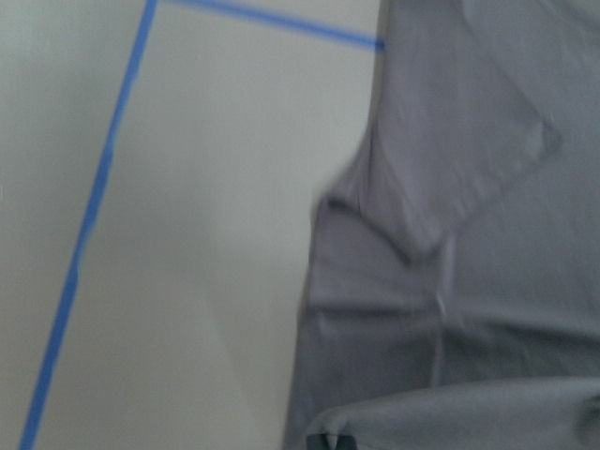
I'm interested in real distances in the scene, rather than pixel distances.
Distance, the point at (573, 46) to the point at (484, 177)?
Answer:
~15.3cm.
Are the camera and the point at (428, 80) separated by more than 60cm? Reply YES or NO.
Answer:
NO.
Tell me how far it is between the point at (429, 23) and the point at (247, 90).
Answer:
~17.1cm.
Find the distance between the point at (247, 90) and the camera.
Answer:
~36.1cm.
Range to the point at (407, 117)?
Answer:
~36.6cm.
How far is the point at (429, 23) from where the picture was taken?
Answer:
~38.0cm.
